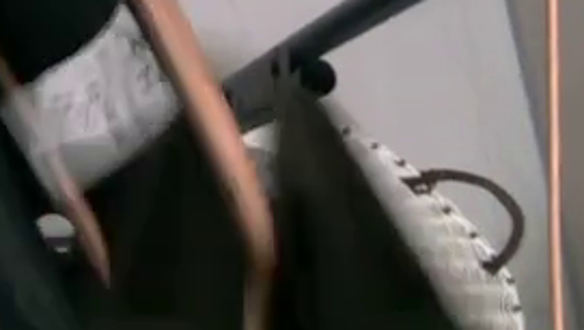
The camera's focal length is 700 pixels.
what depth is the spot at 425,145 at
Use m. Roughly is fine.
1.4m
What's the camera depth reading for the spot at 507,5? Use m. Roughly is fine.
1.5m
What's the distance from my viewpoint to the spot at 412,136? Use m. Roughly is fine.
1.4m
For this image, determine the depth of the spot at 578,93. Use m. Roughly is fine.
1.4m
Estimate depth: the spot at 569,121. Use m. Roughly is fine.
1.5m
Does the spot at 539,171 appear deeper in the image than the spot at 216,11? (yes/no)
yes
